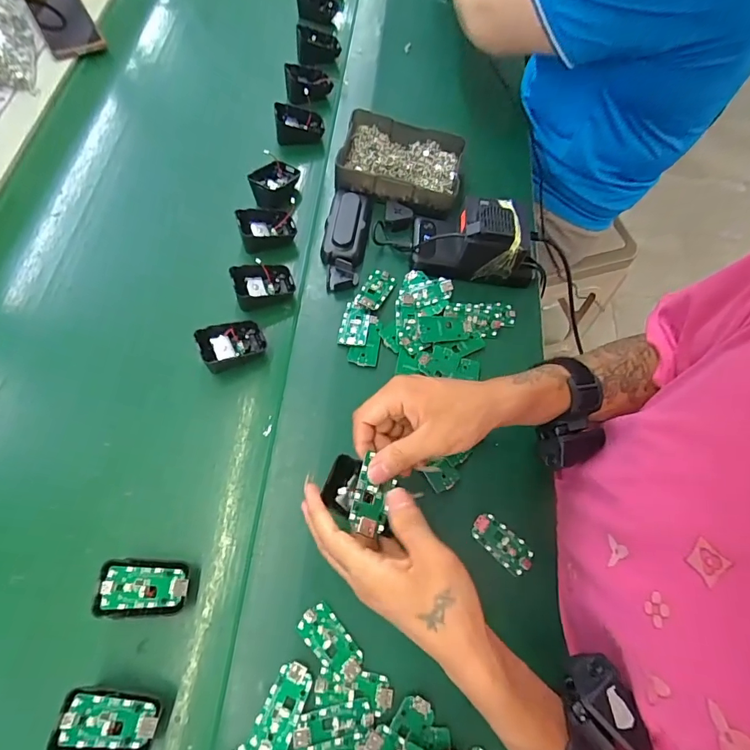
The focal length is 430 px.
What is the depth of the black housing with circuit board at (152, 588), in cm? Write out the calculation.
Opposite edges: (97, 587), (198, 590)
Physical span ~ 8.5 cm
Span in the image = sqrt((198 - 97)**2 + (590 - 587)**2) = 101 px
Distance from the camera = focal length * physical span / span in the image = 430 * 8.5 / 101 = 36.2 cm
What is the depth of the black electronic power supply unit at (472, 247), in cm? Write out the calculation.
Opposite edges: (413, 239), (531, 239)
Physical span ~ 14.0 cm
Span in the image = 531 - 413 = 118 px
Distance from the camera = focal length * physical span / span in the image = 430 * 14.0 / 118 = 51.0 cm
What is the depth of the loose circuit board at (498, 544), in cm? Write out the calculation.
Opposite edges: (474, 520), (531, 568)
Physical span ~ 7.3 cm
Span in the image = sqrt((531 - 474)**2 + (568 - 520)**2) = 75 px
Distance from the camera = focal length * physical span / span in the image = 430 * 7.3 / 75 = 41.9 cm
